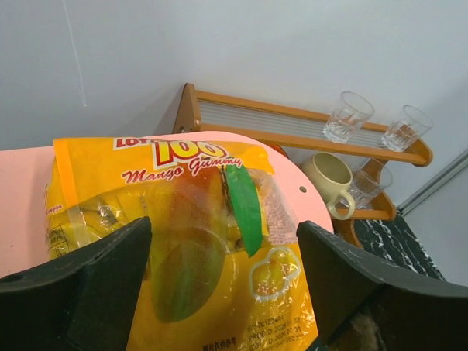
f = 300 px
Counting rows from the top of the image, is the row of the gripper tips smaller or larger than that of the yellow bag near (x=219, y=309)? Smaller
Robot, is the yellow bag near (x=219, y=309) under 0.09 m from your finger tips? Yep
